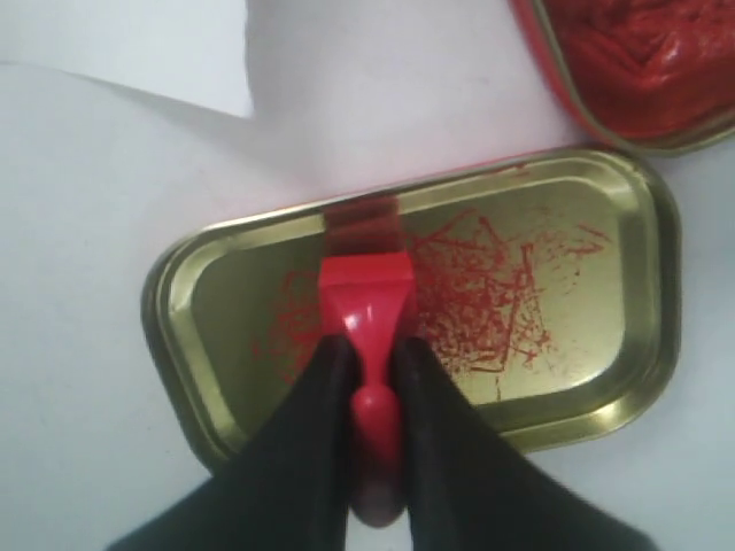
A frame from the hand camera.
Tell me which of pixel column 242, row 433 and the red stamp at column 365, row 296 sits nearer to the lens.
The red stamp at column 365, row 296.
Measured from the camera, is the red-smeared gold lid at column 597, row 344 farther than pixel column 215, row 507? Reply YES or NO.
YES.
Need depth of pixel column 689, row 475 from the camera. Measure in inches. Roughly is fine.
7 inches.
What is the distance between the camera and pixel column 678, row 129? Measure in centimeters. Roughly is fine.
14 centimeters.
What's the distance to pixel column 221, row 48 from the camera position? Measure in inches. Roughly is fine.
5 inches.
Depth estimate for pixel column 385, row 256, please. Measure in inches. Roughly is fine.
5 inches.
